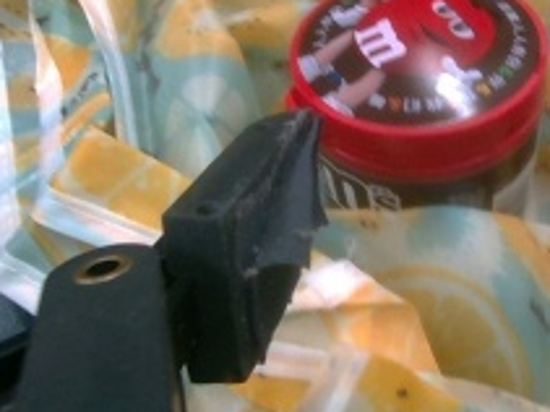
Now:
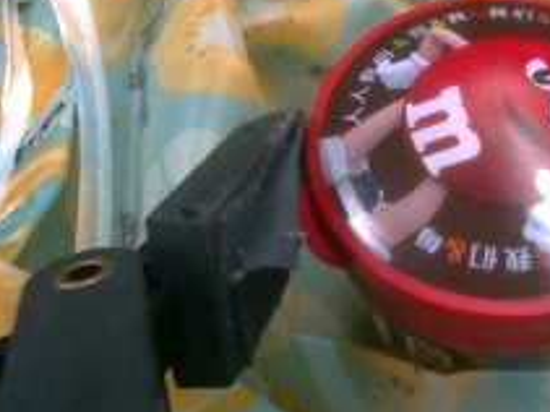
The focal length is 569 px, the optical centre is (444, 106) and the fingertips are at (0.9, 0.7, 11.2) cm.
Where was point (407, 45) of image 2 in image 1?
[352, 2]
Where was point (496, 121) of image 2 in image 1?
[414, 35]
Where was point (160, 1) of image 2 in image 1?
[154, 9]
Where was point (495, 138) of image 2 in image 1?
[414, 43]
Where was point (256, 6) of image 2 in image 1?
[229, 11]
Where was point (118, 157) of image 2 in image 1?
[139, 111]
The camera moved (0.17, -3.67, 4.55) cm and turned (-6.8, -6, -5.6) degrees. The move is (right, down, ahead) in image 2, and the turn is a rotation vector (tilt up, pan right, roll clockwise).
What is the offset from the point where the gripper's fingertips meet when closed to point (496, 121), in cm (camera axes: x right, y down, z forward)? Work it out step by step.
Same point in image 1: (414, 35)
Lens distortion: small
Without the rotation = (414, 35) rotated by (6.8, 6, 5.6) degrees = (484, -35)
Parallax in y = -35 − 121 = -156 px
Pixels from centre = -35 − 106 = -141 px
Depth = (focal length × move down − pixels from centre × move ahead) / parallax = (569 × (-3.67) − (-141) × 4.55) / (-156) = (-2088.23 − (-641.55)) / (-156) = -1446.68 / (-156) = 9.3 cm
Right of the camera = (x − centre x) × depth / focal length = (496 − 444) × 9.3 / 569 = 0.8 cm
Down from the camera = (y − centre y) × depth / focal length = (121 − 106) × 9.3 / 569 = 0.2 cm
Offset = (right, down, depth) − fingertips = (0.8, 0.2, 9.3) − (0.9, 0.7, 11.2) = (-0.1, -0.5, -1.9) cm
Would the fingertips close on that exact spot? yes
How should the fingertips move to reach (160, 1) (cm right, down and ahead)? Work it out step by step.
Same point in image 1: (154, 9)
Lens distortion: small
Without the rotation = (154, 9) rotated by (6.8, 6, 5.6) degrees = (232, -81)
Parallax in y = -81 − 1 = -82 px
Pixels from centre = -81 − 106 = -187 px
Depth = (focal length × move down − pixels from centre × move ahead) / parallax = (569 × (-3.67) − (-187) × 4.55) / (-82) = (-2088.23 − (-850.85)) / (-82) = -1237.38 / (-82) = 15.1 cm
Right of the camera = (x − centre x) × depth / focal length = (160 − 444) × 15.1 / 569 = -7.5 cm
Down from the camera = (y − centre y) × depth / focal length = (1 − 106) × 15.1 / 569 = -2.8 cm
Offset = (right, down, depth) − fingertips = (-7.5, -2.8, 15.1) − (0.9, 0.7, 11.2) = (-8.4, -3.5, 3.9) cm
Would the fingertips close on that exact spot? no
